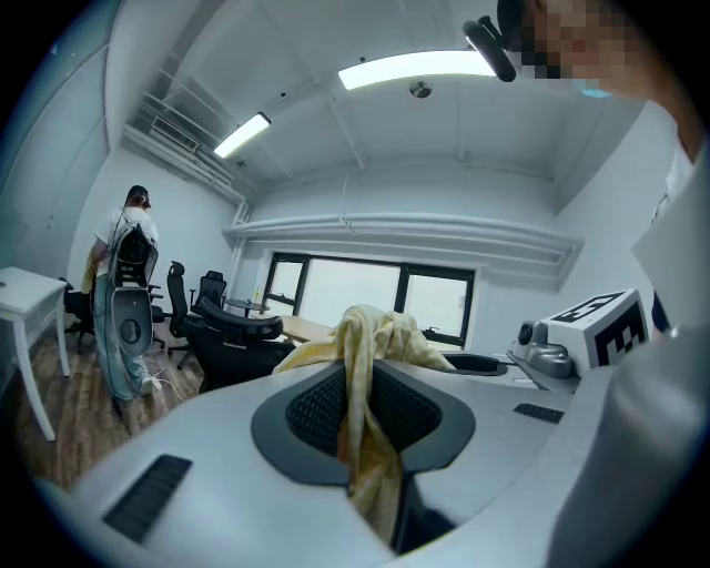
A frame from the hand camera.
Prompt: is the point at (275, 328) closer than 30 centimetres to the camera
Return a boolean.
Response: False

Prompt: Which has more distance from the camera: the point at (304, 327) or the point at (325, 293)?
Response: The point at (325, 293).

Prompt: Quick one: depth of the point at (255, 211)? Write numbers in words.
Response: Three hundred sixty-seven centimetres.

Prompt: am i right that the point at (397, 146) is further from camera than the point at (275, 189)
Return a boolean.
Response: False

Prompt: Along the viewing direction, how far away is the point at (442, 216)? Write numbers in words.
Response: One hundred sixty-two centimetres.

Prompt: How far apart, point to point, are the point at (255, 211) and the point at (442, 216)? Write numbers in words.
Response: Four hundred sixteen centimetres.

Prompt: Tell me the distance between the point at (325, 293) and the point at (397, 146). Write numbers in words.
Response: Two hundred seventy-seven centimetres.

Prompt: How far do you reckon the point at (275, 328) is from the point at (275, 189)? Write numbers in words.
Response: Four hundred six centimetres.

